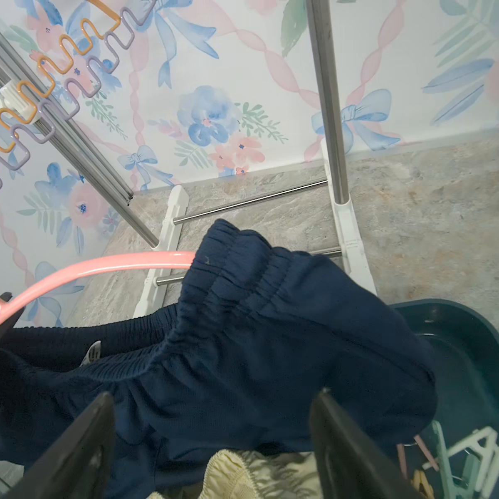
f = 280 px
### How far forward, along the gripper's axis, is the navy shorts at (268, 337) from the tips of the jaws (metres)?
Roughly 0.069 metres

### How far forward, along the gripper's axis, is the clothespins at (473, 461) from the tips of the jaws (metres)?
Roughly 0.106 metres

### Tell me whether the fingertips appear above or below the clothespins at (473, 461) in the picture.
Above

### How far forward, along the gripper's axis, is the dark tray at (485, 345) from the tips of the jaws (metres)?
Roughly 0.170 metres

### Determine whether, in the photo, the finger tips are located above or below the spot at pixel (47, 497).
Above

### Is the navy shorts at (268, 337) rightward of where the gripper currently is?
Yep

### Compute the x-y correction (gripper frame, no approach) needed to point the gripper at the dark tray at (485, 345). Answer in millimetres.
Right by 291 millimetres, down by 137 millimetres

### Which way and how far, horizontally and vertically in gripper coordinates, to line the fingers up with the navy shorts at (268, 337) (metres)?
Right by 0.030 metres, down by 0.034 metres

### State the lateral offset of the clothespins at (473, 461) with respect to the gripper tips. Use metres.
Right by 0.261 metres

